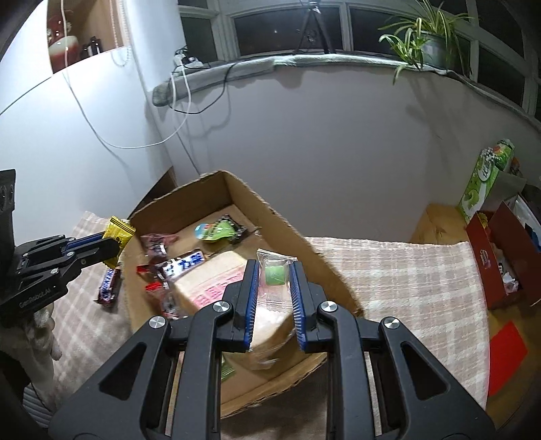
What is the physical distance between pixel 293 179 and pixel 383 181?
28.6 cm

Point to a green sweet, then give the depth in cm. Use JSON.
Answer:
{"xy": [274, 275], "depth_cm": 13.1}

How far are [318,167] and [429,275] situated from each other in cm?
46.5

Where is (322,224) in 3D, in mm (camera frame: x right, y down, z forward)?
(185, 41, 754)

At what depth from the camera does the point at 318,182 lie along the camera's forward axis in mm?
635

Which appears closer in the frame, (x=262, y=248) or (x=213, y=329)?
(x=213, y=329)

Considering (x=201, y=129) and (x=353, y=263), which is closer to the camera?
(x=353, y=263)

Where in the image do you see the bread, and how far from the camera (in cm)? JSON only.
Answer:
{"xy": [216, 287], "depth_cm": 15.9}

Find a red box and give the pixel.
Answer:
(497, 257)

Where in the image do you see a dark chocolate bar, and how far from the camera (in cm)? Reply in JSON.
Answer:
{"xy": [109, 286], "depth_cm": 20.9}

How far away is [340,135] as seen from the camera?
0.510 m

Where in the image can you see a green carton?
(487, 179)

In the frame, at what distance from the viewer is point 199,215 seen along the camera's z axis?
29.7cm

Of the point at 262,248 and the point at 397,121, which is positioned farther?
the point at 397,121

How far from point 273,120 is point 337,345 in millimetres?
559

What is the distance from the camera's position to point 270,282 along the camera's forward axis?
0.423 ft

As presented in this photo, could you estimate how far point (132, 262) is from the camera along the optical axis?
0.657 feet

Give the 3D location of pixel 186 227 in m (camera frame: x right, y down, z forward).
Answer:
(-0.127, 0.020, 0.290)

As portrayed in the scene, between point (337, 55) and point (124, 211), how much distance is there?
0.737m

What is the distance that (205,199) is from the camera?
0.291 m

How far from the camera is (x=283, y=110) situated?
50.4 centimetres

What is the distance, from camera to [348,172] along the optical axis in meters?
0.581
